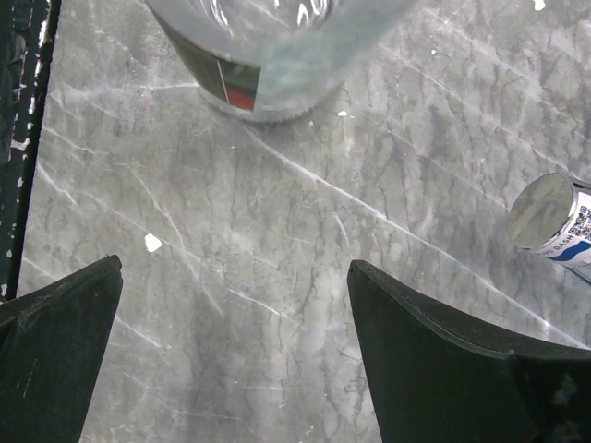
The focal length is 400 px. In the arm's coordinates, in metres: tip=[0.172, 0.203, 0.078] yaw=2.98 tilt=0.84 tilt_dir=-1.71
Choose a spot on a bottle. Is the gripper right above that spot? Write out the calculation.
Bottle: pixel (567, 225)
Spot straight below the gripper: (241, 249)
Error right in the picture ≈ 0.126 m
Error up in the picture ≈ 0.017 m
Picture right, in the arm's axes = (cos(yaw), sin(yaw)) = (cos(2.98), sin(2.98)) = (-0.987, 0.161)
Picture up, in the arm's axes = (-sin(yaw), cos(yaw)) = (-0.161, -0.987)
Move = error right · picture right + error up · picture up = 0.126 · (-0.987, 0.161) + 0.017 · (-0.161, -0.987) = (-0.127, 0.004) m
Goal = tip + move = (0.172, 0.203) + (-0.127, 0.004) = (0.045, 0.207) m
Length of the move = √((-0.127)² + 0.004²) = 0.127 m
Lined up (within 0.02 m)? 0.127 ≥ 0.02, so no
